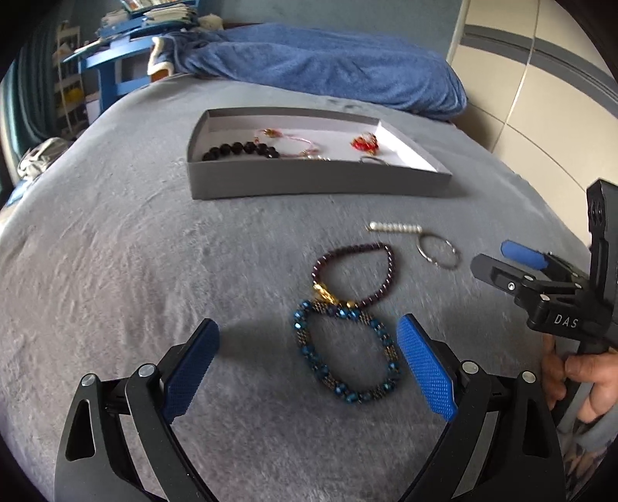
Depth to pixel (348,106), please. Somewhere near 54.8 centimetres.
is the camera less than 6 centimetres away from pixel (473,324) no
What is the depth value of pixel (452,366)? It's 6.8 centimetres away.
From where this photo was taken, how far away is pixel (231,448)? 7.4 centimetres, roughly.
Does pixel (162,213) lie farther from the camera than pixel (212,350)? yes
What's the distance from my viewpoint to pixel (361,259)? It's about 16.9 centimetres away.
